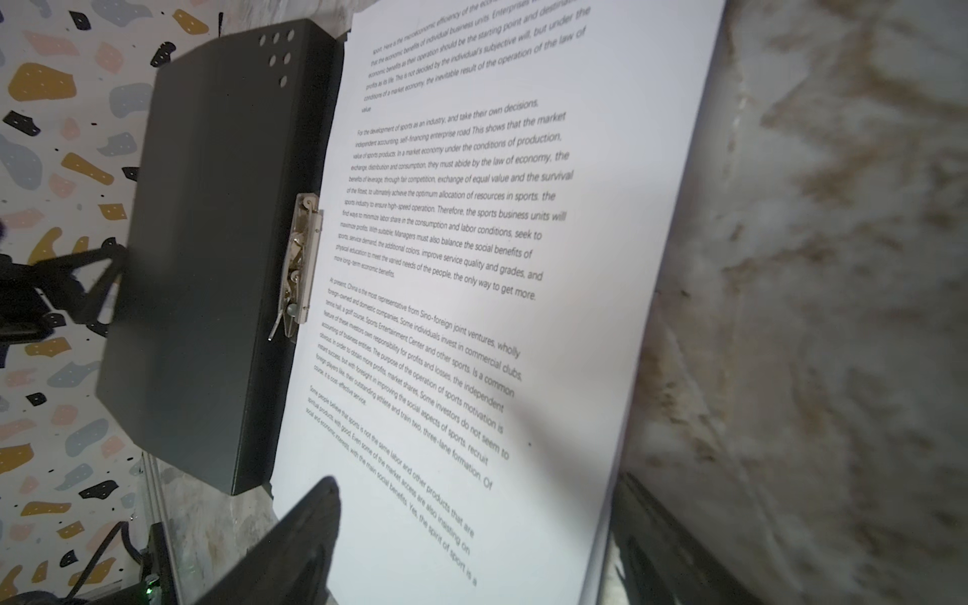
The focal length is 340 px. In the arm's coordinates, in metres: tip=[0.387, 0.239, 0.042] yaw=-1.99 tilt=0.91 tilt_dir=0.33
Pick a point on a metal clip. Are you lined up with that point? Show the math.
Metal clip: pixel (307, 217)
Where the gripper would land if lowered straight down: (525, 468)
Gap right in the picture ≈ -0.152 m
Gap up in the picture ≈ 0.117 m
Picture right, in the arm's axes = (cos(yaw), sin(yaw)) = (cos(-1.99), sin(-1.99)) = (-0.407, -0.913)
Picture up, in the arm's axes = (-sin(yaw), cos(yaw)) = (0.913, -0.407)
Move = gap right · picture right + gap up · picture up = -0.152 · (-0.407, -0.913) + 0.117 · (0.913, -0.407) = (0.169, 0.091) m
Target = tip + move = (0.387, 0.239) + (0.169, 0.091) = (0.556, 0.330) m
Distance to move = √(0.169² + 0.091²) = 0.192 m
Lined up (within 0.02 m)? 0.192 ≥ 0.02, so no
